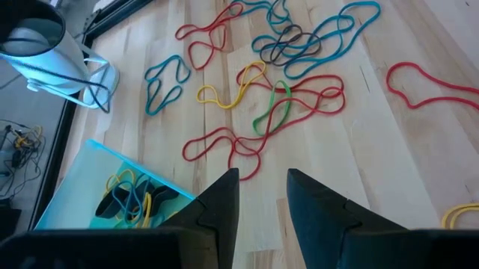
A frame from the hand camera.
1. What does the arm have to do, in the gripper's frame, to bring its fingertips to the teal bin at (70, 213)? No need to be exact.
27cm left, then 18cm down, then 21cm forward
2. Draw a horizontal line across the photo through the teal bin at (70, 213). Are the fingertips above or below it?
above
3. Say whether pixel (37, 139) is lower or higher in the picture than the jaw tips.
higher
